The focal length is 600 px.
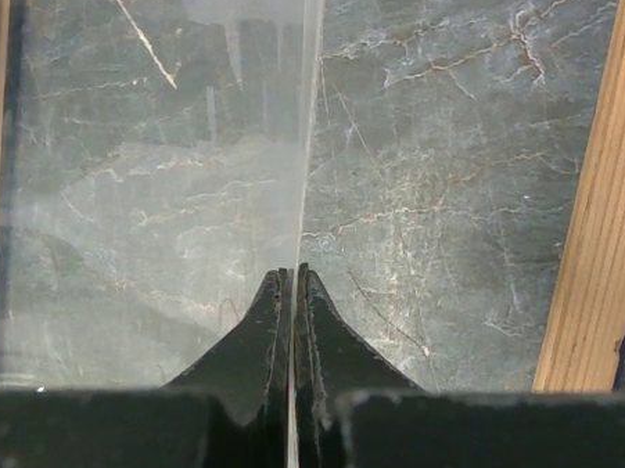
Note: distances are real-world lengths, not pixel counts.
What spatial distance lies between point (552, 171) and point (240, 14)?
13.2 cm

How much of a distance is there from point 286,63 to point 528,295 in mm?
117

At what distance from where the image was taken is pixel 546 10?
166 mm

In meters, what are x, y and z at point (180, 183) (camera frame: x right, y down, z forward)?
(-0.057, -0.022, 0.256)

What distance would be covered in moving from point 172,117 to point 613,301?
183 millimetres

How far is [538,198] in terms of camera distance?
171 millimetres

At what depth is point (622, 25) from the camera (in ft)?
0.494

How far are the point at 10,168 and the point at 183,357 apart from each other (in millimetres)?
166

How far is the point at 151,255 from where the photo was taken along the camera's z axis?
0.270m

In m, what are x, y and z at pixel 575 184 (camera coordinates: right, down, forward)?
(0.072, -0.014, 0.165)

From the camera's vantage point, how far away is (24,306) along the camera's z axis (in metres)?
0.337

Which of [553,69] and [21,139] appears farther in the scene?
[21,139]

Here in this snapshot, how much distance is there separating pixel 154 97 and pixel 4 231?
0.149m

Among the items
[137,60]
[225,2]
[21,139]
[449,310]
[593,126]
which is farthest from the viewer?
[21,139]

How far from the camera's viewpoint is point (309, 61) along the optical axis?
21.2cm

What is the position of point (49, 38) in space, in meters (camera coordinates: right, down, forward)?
(-0.138, -0.103, 0.306)

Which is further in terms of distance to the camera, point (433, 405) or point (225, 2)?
point (225, 2)

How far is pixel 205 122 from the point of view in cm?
24.4

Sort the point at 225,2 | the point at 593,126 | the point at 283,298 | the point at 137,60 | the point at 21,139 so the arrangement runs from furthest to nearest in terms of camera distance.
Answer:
the point at 21,139 → the point at 137,60 → the point at 225,2 → the point at 593,126 → the point at 283,298

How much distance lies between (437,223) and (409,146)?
0.087 ft

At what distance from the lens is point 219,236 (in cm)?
24.5

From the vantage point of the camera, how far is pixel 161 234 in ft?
0.869

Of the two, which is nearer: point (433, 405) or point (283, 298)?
point (433, 405)
